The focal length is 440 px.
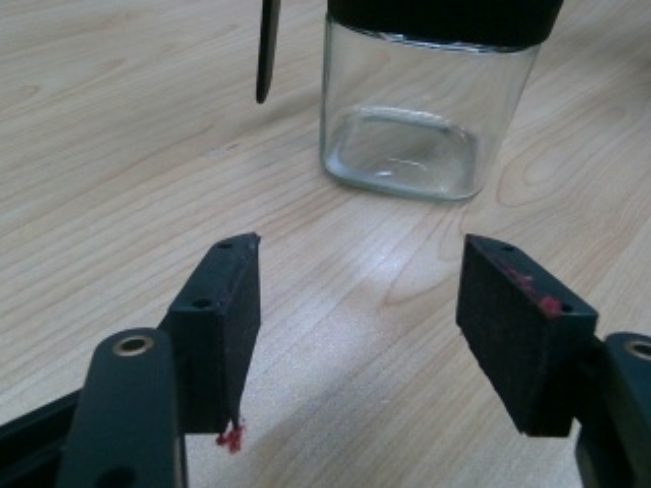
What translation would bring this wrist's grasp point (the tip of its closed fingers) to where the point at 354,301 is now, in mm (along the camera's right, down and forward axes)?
(2, 12, 36)

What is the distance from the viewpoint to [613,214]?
18.8cm

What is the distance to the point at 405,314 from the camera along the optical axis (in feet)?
0.485

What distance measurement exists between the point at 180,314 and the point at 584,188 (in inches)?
7.61

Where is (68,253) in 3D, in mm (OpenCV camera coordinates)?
(-94, 3, 158)

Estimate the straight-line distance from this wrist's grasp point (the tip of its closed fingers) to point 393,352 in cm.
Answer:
3.8

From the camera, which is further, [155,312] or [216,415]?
[155,312]

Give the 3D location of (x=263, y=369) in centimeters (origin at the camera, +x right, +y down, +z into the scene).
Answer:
(-1.9, 3.8, 13.2)

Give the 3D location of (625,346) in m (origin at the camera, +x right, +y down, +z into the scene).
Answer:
(0.044, 0.015, 0.066)

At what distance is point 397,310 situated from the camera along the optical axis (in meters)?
0.149

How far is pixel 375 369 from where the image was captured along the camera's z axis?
0.440ft

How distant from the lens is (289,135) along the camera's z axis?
216 millimetres

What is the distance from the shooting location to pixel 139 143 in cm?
20.5

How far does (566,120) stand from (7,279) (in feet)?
0.874

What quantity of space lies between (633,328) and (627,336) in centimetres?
10.0

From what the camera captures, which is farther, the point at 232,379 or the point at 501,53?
the point at 501,53

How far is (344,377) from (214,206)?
3.48 inches

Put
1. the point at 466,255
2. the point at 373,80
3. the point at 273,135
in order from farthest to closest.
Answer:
1. the point at 273,135
2. the point at 373,80
3. the point at 466,255

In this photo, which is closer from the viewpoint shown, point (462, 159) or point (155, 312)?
point (155, 312)

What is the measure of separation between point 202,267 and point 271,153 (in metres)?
0.129

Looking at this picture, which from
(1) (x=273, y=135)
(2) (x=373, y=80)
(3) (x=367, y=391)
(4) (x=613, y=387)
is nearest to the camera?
(4) (x=613, y=387)

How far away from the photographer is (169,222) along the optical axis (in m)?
0.171

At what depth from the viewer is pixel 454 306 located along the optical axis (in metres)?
0.152

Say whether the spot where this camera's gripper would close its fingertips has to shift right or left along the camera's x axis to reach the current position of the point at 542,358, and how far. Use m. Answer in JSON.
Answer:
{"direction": "right", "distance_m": 0.027}

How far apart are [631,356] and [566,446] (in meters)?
0.067

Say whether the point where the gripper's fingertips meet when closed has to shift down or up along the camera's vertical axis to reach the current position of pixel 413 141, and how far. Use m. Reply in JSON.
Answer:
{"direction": "up", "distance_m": 0.046}

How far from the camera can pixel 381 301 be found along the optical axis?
0.494ft
